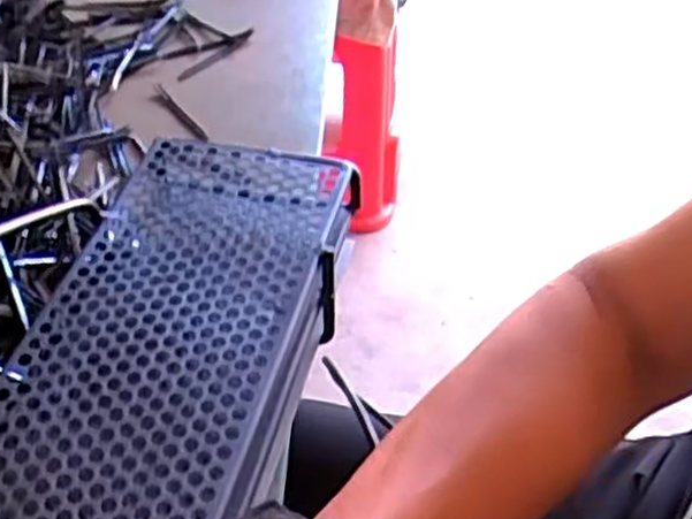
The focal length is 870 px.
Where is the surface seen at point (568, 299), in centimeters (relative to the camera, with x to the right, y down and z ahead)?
(9.2, 1.6, 37.3)

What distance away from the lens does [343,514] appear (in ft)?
1.071

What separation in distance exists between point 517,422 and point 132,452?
0.191 m

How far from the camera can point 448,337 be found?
1.310 m

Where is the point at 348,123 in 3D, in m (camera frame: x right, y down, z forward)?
(0.002, -0.216, 1.380)

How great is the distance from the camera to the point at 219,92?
2.507ft

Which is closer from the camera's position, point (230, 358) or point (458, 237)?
point (230, 358)

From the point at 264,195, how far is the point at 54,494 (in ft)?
0.761

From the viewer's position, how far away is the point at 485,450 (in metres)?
0.337

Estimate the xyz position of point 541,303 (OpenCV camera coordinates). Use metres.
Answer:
(0.082, 0.018, 0.378)

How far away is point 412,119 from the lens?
1.429 metres

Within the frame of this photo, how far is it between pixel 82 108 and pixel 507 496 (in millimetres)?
510

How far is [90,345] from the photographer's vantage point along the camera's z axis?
0.470 m

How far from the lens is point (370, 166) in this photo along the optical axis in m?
1.442

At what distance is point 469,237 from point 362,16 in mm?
371

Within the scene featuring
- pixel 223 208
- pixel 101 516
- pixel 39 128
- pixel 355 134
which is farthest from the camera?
pixel 355 134

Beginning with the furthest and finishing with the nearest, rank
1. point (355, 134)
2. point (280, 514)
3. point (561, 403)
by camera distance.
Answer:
1. point (355, 134)
2. point (561, 403)
3. point (280, 514)

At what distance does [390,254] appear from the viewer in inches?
55.46

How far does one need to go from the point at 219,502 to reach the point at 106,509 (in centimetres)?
5.3

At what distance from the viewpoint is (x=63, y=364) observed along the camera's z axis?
1.500 feet

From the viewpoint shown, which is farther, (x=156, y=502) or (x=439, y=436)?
(x=156, y=502)

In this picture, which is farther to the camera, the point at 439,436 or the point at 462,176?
the point at 462,176

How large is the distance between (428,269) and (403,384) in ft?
0.857
